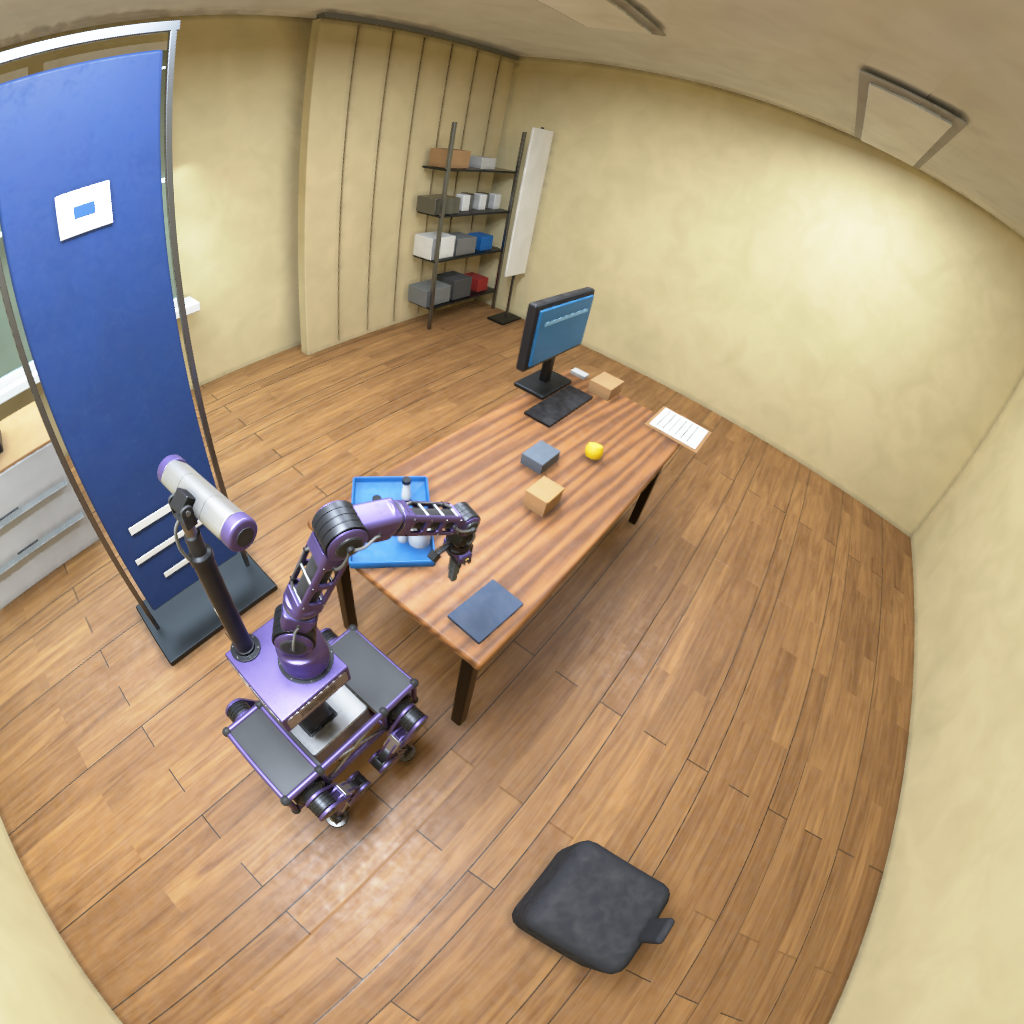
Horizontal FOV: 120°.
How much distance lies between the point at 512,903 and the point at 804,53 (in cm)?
404.4

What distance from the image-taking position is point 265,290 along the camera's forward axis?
137.26 inches

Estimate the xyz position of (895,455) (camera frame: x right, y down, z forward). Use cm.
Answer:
(352.2, -51.9, 349.7)

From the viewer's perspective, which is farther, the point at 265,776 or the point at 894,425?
the point at 894,425

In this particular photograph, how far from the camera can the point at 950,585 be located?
258.2 cm

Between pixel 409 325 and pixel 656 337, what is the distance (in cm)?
251.1

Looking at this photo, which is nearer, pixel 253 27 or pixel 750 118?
pixel 253 27

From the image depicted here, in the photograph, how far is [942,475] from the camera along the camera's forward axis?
3244mm

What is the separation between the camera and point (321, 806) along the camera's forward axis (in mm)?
1221

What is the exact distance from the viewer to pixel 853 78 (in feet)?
4.317

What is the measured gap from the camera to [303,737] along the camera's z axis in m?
1.346

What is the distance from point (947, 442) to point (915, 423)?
37.3 centimetres

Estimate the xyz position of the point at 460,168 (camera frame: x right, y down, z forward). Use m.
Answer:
(-0.479, -3.197, 3.748)

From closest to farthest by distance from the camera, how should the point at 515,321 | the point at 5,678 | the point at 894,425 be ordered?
the point at 5,678 < the point at 894,425 < the point at 515,321

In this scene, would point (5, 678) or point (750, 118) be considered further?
point (750, 118)

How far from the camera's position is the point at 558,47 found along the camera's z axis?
2.822 metres

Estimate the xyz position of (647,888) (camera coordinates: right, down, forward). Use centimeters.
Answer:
(46.3, 128.6, 127.5)

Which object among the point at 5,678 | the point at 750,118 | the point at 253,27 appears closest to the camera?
the point at 5,678

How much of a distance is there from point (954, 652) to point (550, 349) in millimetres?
3203

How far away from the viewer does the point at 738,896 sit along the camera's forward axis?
4.962ft

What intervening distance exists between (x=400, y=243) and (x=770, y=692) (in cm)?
469.0

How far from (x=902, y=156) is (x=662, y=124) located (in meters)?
2.131

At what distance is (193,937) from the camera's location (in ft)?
3.460
